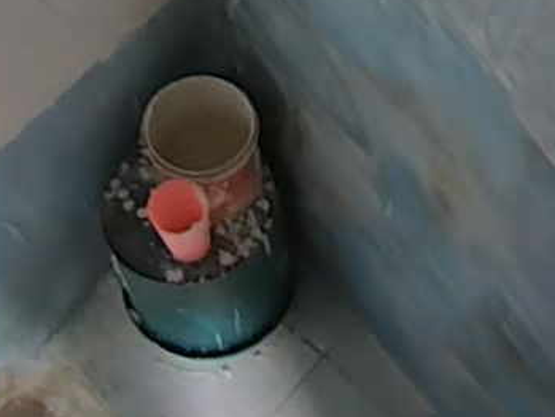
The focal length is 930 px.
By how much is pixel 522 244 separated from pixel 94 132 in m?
0.687

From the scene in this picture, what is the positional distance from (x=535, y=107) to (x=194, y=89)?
59.4cm

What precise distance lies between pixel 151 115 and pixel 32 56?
184 mm

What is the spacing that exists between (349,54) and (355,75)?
3.0cm

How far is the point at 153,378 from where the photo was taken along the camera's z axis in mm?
1709

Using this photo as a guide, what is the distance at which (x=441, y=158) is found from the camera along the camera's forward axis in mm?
1005

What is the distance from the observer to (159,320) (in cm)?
161.5

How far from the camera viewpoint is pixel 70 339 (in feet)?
5.751

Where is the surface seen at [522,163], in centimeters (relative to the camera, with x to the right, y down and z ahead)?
(22.3, -4.2, 85.0)

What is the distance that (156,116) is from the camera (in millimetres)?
1275

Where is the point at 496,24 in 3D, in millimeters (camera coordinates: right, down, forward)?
(176, -148, 744)

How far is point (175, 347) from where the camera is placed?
1.641 m

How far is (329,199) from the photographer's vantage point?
1.435 m

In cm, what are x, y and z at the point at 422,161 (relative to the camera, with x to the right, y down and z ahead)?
(16.3, -5.3, 105.0)

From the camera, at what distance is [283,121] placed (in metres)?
1.461

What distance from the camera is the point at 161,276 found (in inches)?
54.05

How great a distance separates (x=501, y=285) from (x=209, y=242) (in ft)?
1.501

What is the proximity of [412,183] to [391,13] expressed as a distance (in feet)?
0.937

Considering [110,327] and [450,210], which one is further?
[110,327]
